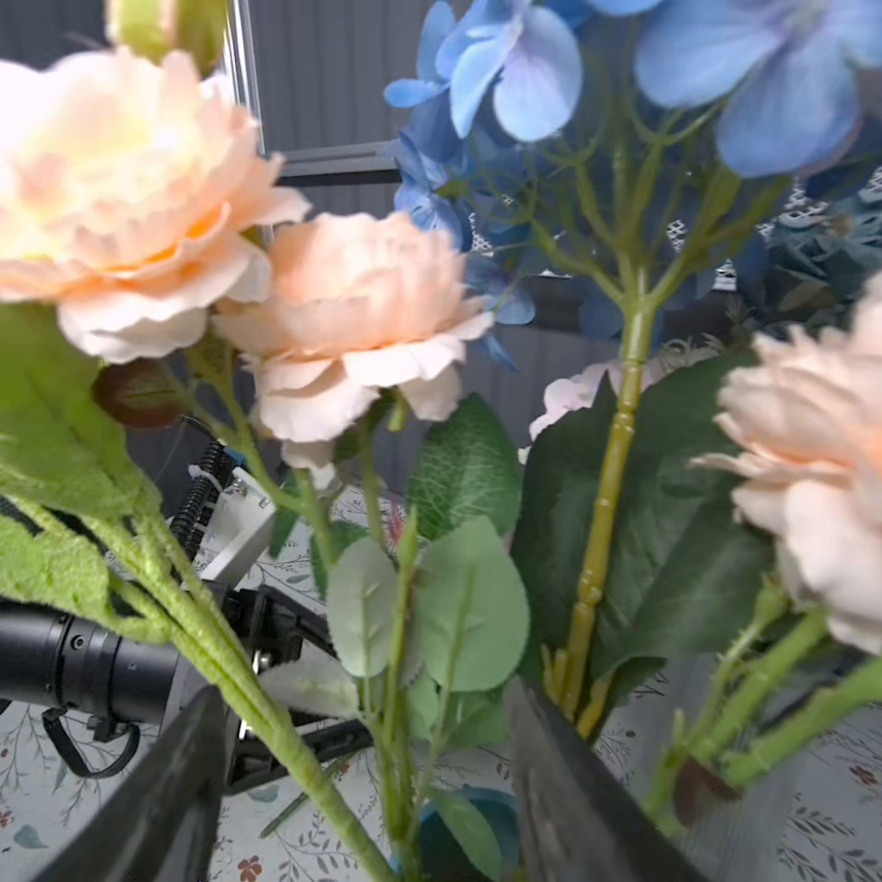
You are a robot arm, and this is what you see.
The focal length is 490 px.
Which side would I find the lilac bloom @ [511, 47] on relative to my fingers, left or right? right
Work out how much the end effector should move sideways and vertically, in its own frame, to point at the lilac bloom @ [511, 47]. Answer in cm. right: 3.1 centimetres; up: 11.2 centimetres
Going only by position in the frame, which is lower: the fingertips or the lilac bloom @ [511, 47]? the fingertips
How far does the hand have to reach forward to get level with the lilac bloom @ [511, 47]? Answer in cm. about 8.0 centimetres
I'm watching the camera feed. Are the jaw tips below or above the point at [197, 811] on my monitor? above
